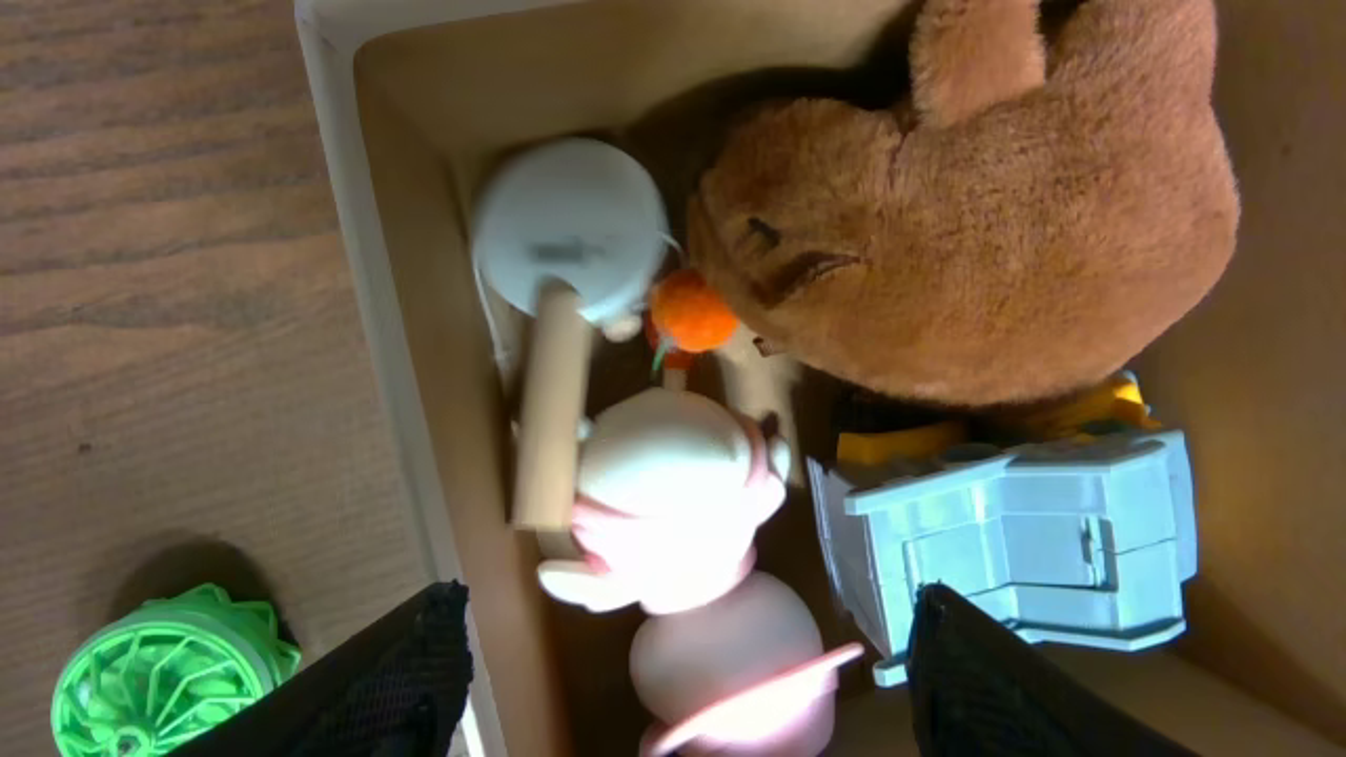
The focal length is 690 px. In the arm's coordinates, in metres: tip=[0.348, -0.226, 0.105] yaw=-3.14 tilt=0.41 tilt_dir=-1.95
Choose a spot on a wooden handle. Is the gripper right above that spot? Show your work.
Wooden handle: at (562, 333)
Where the gripper would land: (626, 494)
Error right in the picture ≈ -0.015 m
Error up in the picture ≈ 0.039 m
Picture right, in the arm's axes = (cos(yaw), sin(yaw)) = (cos(-3.14), sin(-3.14)) = (-1.000, -0.002)
Picture up, in the arm's axes = (-sin(yaw), cos(yaw)) = (0.002, -1.000)
Move = error right × picture right + error up × picture up = -0.015 × (-1.000, -0.002) + 0.039 × (0.002, -1.000) = (0.015, -0.039) m
New position = tip + move = (0.348, -0.226) + (0.015, -0.039) = (0.363, -0.265) m
Distance to move = √(0.015² + (-0.039)²) = 0.042 m
Lined up (within 0.02 m)? 0.042 ≥ 0.02, so no
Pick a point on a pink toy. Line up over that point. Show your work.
Pink toy: at (684, 469)
Where the gripper would land: (626, 494)
Error right in the picture ≈ 0.014 m
Error up in the picture ≈ 0.007 m
Picture right, in the arm's axes = (cos(yaw), sin(yaw)) = (cos(-3.14), sin(-3.14)) = (-1.000, -0.002)
Picture up, in the arm's axes = (-sin(yaw), cos(yaw)) = (0.002, -1.000)
Move = error right × picture right + error up × picture up = 0.014 × (-1.000, -0.002) + 0.007 × (0.002, -1.000) = (-0.014, -0.007) m
New position = tip + move = (0.348, -0.226) + (-0.014, -0.007) = (0.334, -0.233) m
Distance to move = √((-0.014)² + (-0.007)²) = 0.016 m
Lined up to begin with (within 0.02 m)? 0.016 < 0.02, so yes
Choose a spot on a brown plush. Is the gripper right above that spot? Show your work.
Brown plush: at (964, 255)
Where the gripper would land: (626, 494)
Error right in the picture ≈ 0.064 m
Error up in the picture ≈ 0.056 m
Picture right, in the arm's axes = (cos(yaw), sin(yaw)) = (cos(-3.14), sin(-3.14)) = (-1.000, -0.002)
Picture up, in the arm's axes = (-sin(yaw), cos(yaw)) = (0.002, -1.000)
Move = error right × picture right + error up × picture up = 0.064 × (-1.000, -0.002) + 0.056 × (0.002, -1.000) = (-0.064, -0.056) m
New position = tip + move = (0.348, -0.226) + (-0.064, -0.056) = (0.284, -0.282) m
Distance to move = √((-0.064)² + (-0.056)²) = 0.085 m
Lined up (within 0.02 m)? 0.085 ≥ 0.02, so no
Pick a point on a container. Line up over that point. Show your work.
Container: at (455, 80)
Where the gripper would land: (626, 494)
Error right in the picture ≈ -0.034 m
Error up in the picture ≈ 0.086 m
Picture right, in the arm's axes = (cos(yaw), sin(yaw)) = (cos(-3.14), sin(-3.14)) = (-1.000, -0.002)
Picture up, in the arm's axes = (-sin(yaw), cos(yaw)) = (0.002, -1.000)
Move = error right × picture right + error up × picture up = -0.034 × (-1.000, -0.002) + 0.086 × (0.002, -1.000) = (0.034, -0.086) m
New position = tip + move = (0.348, -0.226) + (0.034, -0.086) = (0.382, -0.312) m
Distance to move = √(0.034² + (-0.086)²) = 0.092 m
Lined up to begin with (within 0.02 m)? 0.092 ≥ 0.02, so no
